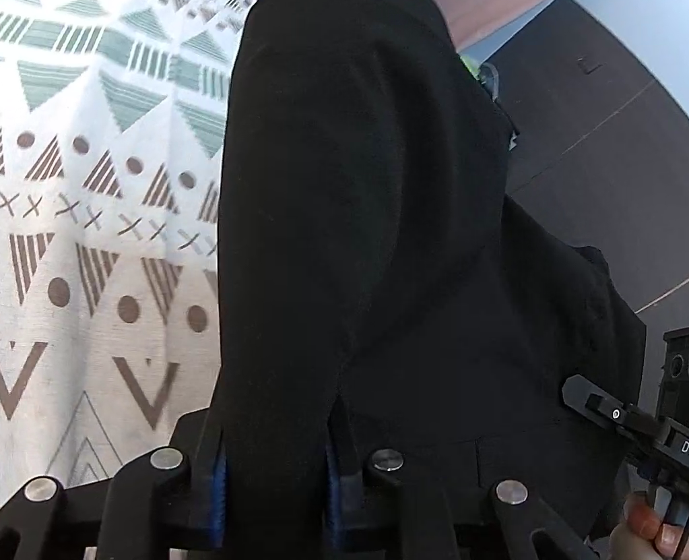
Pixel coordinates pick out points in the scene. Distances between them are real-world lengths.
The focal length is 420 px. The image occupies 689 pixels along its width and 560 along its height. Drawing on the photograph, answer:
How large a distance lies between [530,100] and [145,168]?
1.930 meters

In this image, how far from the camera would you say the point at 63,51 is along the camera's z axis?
26.2 cm

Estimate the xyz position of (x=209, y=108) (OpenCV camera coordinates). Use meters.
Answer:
(-0.123, -0.164, 0.353)

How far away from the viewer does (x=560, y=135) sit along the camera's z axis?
62.15 inches

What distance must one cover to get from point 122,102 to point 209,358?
0.225m

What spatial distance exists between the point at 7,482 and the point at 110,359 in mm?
84

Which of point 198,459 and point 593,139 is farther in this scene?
point 593,139

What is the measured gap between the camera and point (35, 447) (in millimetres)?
133

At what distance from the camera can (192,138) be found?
0.307 metres

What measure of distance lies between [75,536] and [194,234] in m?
0.220

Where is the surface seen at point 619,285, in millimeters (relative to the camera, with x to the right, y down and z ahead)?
(1082, 22, 1342)

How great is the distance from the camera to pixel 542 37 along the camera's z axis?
163.4 cm

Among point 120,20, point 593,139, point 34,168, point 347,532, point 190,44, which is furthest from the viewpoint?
point 593,139

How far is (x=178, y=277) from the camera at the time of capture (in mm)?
231

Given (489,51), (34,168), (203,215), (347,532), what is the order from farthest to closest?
(489,51)
(203,215)
(34,168)
(347,532)

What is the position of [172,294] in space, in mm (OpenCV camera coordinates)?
(-98, 8, 223)

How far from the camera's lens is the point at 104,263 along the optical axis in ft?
0.663

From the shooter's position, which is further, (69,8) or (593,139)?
(593,139)

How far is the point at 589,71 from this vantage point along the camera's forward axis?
1.468 m

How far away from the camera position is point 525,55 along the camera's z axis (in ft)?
5.602

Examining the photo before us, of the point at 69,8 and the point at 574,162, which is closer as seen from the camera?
the point at 69,8

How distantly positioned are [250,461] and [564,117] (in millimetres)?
1952

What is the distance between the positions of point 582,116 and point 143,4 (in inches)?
69.59
